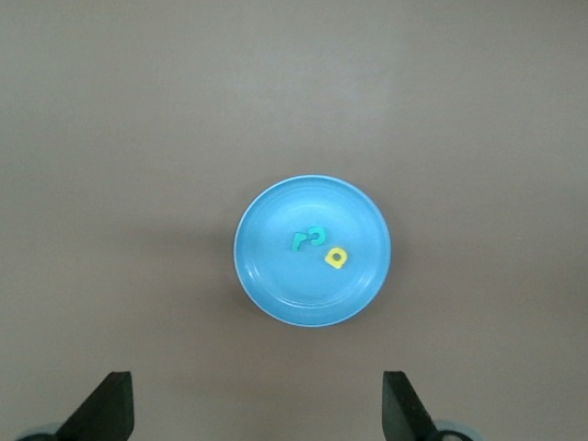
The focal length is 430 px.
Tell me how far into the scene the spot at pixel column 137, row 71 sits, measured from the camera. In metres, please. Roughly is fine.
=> From the viewpoint of this photo, the spot at pixel column 137, row 71 is 0.53 metres away.
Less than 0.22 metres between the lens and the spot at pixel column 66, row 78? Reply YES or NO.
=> NO
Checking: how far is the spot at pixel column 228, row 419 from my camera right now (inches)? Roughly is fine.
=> The depth of the spot at pixel column 228, row 419 is 24 inches.
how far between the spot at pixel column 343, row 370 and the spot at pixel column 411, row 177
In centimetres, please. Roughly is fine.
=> In the real scene, the spot at pixel column 343, row 370 and the spot at pixel column 411, row 177 are separated by 28 centimetres, point to point.
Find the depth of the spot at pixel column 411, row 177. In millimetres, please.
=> The depth of the spot at pixel column 411, row 177 is 550 millimetres.
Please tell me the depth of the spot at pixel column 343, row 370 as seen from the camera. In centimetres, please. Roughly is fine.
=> Measured from the camera, the spot at pixel column 343, row 370 is 59 centimetres away.
